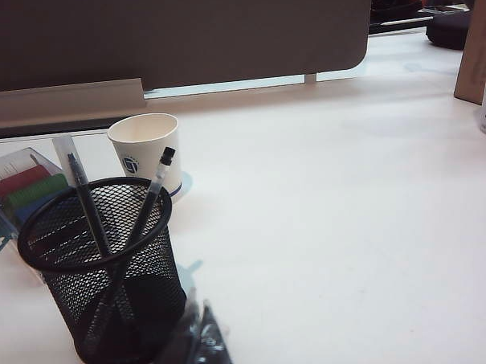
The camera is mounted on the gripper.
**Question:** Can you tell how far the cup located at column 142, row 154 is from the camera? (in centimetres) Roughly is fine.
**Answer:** Around 35 centimetres

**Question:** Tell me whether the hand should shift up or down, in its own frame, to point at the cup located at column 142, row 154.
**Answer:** Down

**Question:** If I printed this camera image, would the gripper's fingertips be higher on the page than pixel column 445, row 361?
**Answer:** Yes

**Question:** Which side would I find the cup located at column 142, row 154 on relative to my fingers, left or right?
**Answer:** Left

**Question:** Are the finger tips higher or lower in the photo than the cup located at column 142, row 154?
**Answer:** Lower

